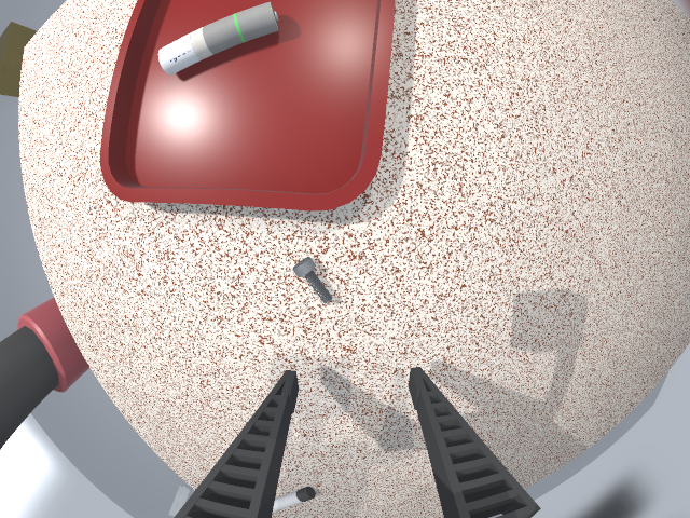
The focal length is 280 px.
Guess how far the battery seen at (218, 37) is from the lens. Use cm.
9.6 cm
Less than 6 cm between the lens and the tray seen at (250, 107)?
nope
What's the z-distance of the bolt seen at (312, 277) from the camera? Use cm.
14.2 cm
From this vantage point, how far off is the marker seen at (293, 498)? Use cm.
19.6 cm
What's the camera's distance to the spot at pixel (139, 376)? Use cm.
16.4 cm
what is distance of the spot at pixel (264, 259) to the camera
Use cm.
14.6 cm
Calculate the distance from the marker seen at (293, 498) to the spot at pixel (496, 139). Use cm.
34.3 cm
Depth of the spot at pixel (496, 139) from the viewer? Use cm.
13.5 cm
